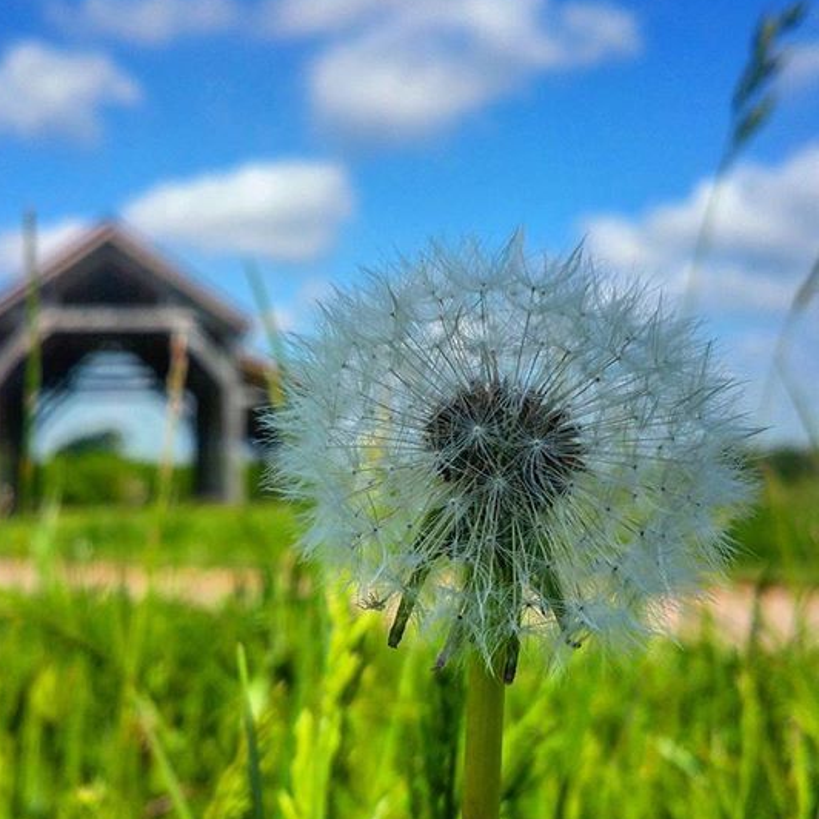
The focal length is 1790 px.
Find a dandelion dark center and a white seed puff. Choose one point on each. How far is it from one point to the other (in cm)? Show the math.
Dandelion dark center: at (507, 444), depth ≈ 17.6 cm
White seed puff: at (508, 448), depth ≈ 17.6 cm
Gap across the image ≈ 0.0 cm
Depth gap = 17.6 - 17.6 = 0.0 cm
Total distance = √(gap across the image² + depth gap²) = √(0.0² + 0.0²) = 0.0 cm
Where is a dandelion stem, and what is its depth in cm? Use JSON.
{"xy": [481, 815], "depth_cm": 14.9}
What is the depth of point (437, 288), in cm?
19.0
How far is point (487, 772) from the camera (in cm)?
14.8
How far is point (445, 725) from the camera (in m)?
0.200
